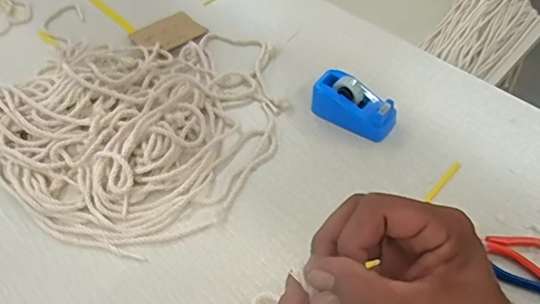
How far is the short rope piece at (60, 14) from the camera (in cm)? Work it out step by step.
Opposite edges: (43, 24), (84, 15)
Actual size ~ 7.8 cm
Apparent size = sqrt((84 - 43)**2 + (24 - 15)**2) = 42 px
Focal length ~ 480 px
Distance = focal length * actual size / apparent size = 480 * 7.8 / 42 = 89.1 cm
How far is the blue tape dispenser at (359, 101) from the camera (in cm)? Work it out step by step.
Opposite edges: (313, 85), (394, 125)
Actual size ~ 12.7 cm
Apparent size = sqrt((394 - 313)**2 + (125 - 85)**2) = 90 px
Distance = focal length * actual size / apparent size = 480 * 12.7 / 90 = 67.7 cm
